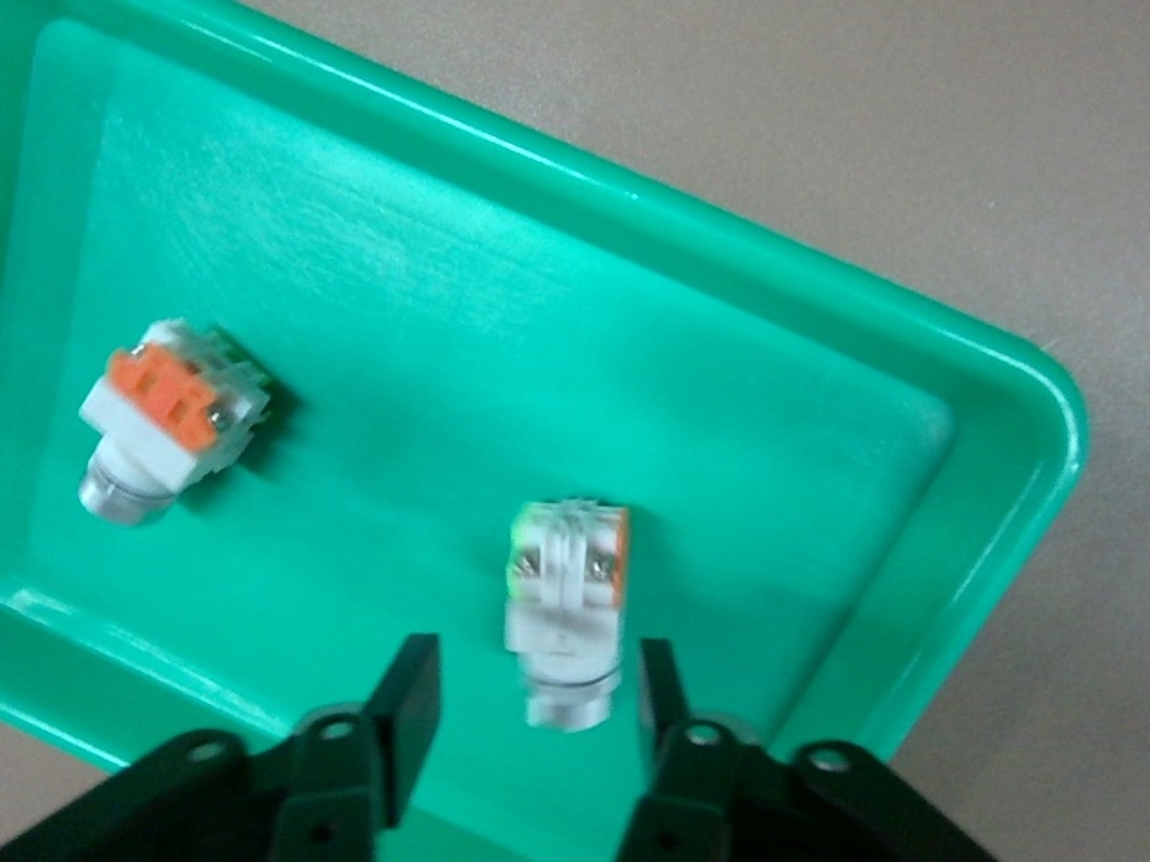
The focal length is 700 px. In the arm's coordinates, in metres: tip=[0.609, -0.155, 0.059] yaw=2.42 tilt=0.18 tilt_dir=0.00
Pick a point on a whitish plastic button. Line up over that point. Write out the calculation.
Whitish plastic button: at (566, 607)
Where the gripper would land: (558, 638)
Offset right in the picture ≈ 0.003 m
Offset up in the picture ≈ 0.009 m
Picture right, in the arm's axes = (cos(yaw), sin(yaw)) = (cos(2.42), sin(2.42)) = (-0.751, 0.661)
Picture up, in the arm's axes = (-sin(yaw), cos(yaw)) = (-0.661, -0.751)
Move = offset right × picture right + offset up × picture up = 0.003 × (-0.751, 0.661) + 0.009 × (-0.661, -0.751) = (-0.008, -0.005) m
Target = tip + move = (0.609, -0.155) + (-0.008, -0.005) = (0.601, -0.160) m
Length of the move = √((-0.008)² + (-0.005)²) = 0.009 m
Lined up to begin with (within 0.02 m)? 0.009 < 0.02, so yes
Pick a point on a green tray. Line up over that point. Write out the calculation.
Green tray: at (755, 413)
Where the gripper would land: (558, 638)
Offset right in the picture ≈ 0.055 m
Offset up in the picture ≈ 0.058 m
Picture right, in the arm's axes = (cos(yaw), sin(yaw)) = (cos(2.42), sin(2.42)) = (-0.751, 0.661)
Picture up, in the arm's axes = (-sin(yaw), cos(yaw)) = (-0.661, -0.751)
Move = offset right × picture right + offset up × picture up = 0.055 × (-0.751, 0.661) + 0.058 × (-0.661, -0.751) = (-0.080, -0.007) m
Target = tip + move = (0.609, -0.155) + (-0.080, -0.007) = (0.529, -0.162) m
Length of the move = √((-0.080)² + (-0.007)²) = 0.080 m
Lined up to begin with (within 0.02 m)? 0.080 ≥ 0.02, so no
